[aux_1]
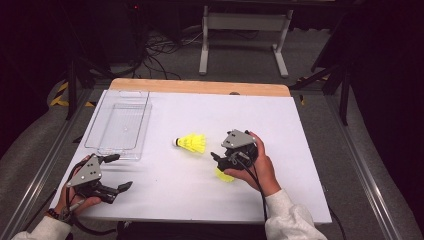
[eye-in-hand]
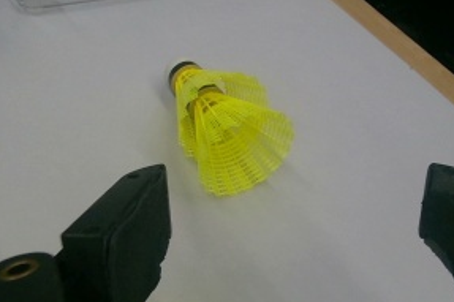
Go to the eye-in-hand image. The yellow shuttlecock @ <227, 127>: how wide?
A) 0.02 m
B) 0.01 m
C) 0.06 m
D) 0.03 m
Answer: C
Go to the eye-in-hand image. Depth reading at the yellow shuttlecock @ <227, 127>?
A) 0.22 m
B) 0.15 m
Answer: A
